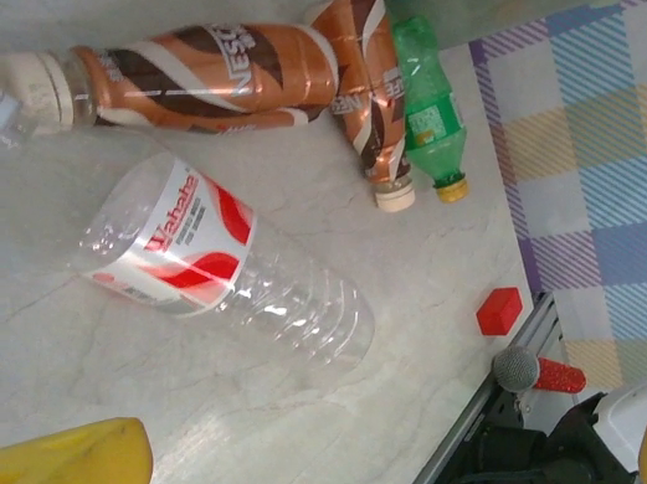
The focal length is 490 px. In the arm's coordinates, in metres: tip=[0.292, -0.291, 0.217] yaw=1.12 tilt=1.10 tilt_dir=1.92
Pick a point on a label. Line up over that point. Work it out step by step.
Label: pixel (180, 267)
Going straight down, the gripper lands at: (22, 410)
Error right in the image ≈ 0.030 m
Error up in the image ≈ 0.060 m
Image right, in the arm's axes = (cos(yaw), sin(yaw)) = (cos(1.12), sin(1.12)) = (0.436, 0.900)
Image up, in the arm's axes = (-sin(yaw), cos(yaw)) = (-0.900, 0.436)
Move = error right × image right + error up × image up = 0.030 × (0.436, 0.900) + 0.060 × (-0.900, 0.436) = (-0.041, 0.053) m
New position = tip + move = (0.292, -0.291) + (-0.041, 0.053) = (0.251, -0.238) m
Length of the move = √((-0.041)² + 0.053²) = 0.067 m
Lined up before the move (within 0.02 m)? 0.067 ≥ 0.02, so no
